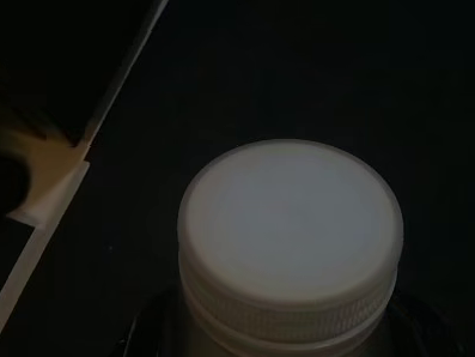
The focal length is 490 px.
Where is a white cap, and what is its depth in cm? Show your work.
Location: (287, 235)
Edges: (178, 254), (400, 254)
Size in the image = 400 − 178 = 222 px
Actual size ≈ 3.3 cm
Depth = focal length × actual size ÷ size in the image = 490 × 3.3 ÷ 222 = 7.3 cm
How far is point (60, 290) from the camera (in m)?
0.421
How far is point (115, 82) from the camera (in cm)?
45.8
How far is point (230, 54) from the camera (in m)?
0.453
